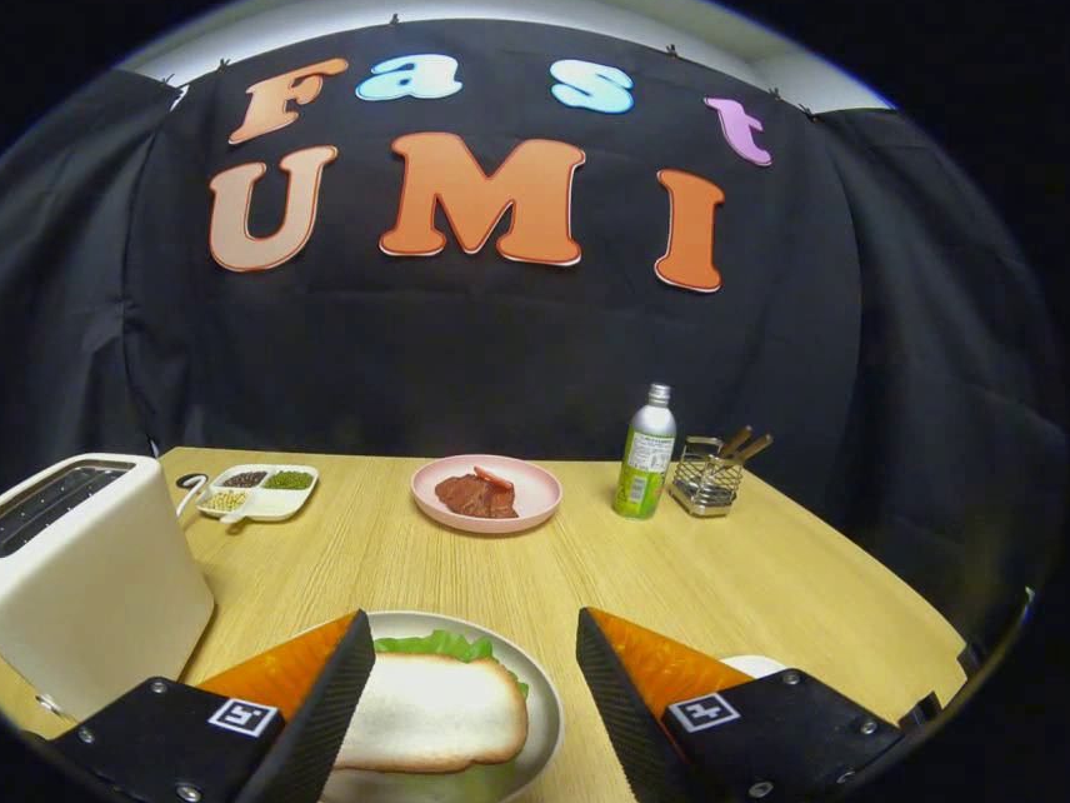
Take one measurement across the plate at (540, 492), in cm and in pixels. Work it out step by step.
True span ≈ 20.9 cm
Edge pixels: (413, 494), (561, 494)
Apparent span = 561 − 413 = 148 px
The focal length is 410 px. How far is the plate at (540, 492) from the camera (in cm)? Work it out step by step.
Distance = focal length × true span / apparent span = 410 × 20.9 / 148 = 57.9 cm
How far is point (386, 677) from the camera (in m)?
0.23
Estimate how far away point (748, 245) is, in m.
0.62
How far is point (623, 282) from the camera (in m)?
0.69
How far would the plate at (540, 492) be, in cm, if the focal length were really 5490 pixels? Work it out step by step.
Distance = focal length × true span / apparent span = 5490 × 20.9 / 148 = 775.3 cm
